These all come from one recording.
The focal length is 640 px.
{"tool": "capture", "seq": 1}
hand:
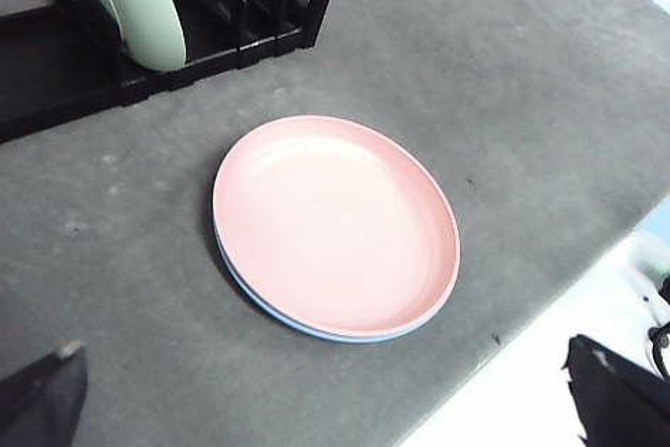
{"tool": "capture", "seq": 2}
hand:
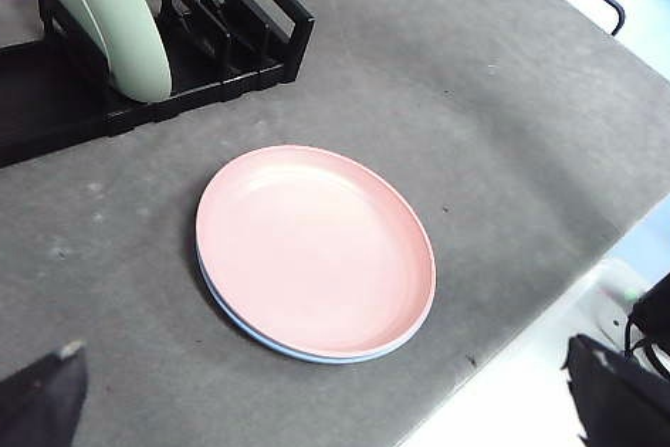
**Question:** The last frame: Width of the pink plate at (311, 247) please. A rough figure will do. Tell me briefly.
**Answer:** Edge to edge, the pink plate at (311, 247) spans 20 centimeters.

